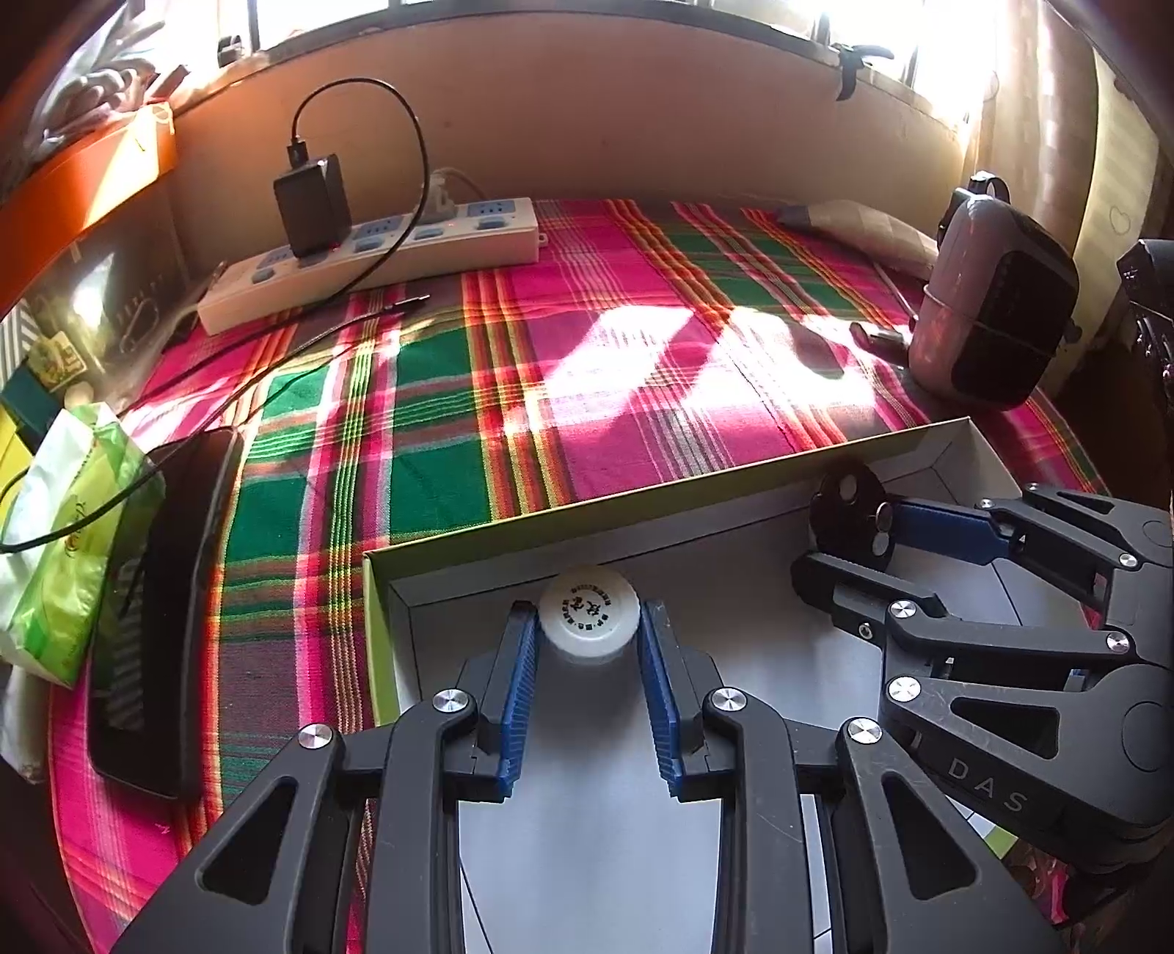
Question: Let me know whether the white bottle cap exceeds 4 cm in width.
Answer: no

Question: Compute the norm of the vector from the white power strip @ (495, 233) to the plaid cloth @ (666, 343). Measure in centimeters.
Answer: 13.3

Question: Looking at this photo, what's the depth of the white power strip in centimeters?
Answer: 24.2

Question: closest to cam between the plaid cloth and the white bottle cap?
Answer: white bottle cap

